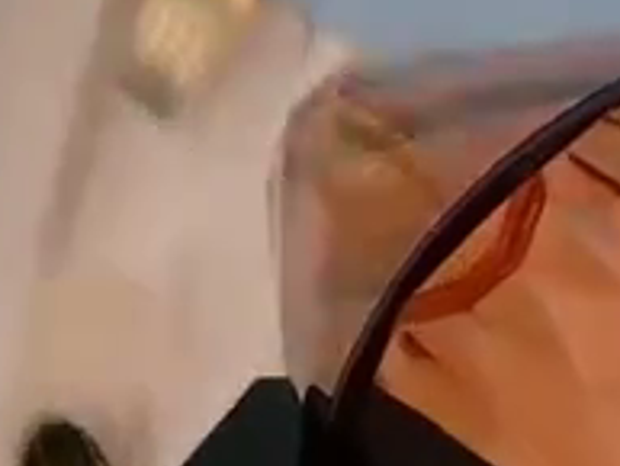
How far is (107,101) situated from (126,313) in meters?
0.072

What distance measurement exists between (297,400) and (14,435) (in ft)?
0.852

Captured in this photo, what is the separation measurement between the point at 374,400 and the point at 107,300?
0.825 ft

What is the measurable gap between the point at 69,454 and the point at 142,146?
10.3 cm

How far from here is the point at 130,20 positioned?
0.352 meters

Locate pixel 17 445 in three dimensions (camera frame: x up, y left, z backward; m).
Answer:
(-0.070, 0.097, -0.334)

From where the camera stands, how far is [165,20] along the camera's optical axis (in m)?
0.350

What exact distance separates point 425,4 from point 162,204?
0.107 metres

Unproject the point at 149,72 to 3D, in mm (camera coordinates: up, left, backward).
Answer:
(54, 55, -348)

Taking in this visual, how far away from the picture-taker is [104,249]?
0.341 metres

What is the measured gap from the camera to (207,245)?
338mm

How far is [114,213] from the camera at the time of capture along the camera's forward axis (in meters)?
0.342

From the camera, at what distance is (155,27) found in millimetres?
350

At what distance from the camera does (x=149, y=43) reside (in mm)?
350

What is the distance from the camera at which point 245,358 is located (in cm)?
33.1

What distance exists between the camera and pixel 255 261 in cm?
33.6

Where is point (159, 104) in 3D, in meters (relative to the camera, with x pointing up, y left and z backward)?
(0.043, 0.051, -0.346)
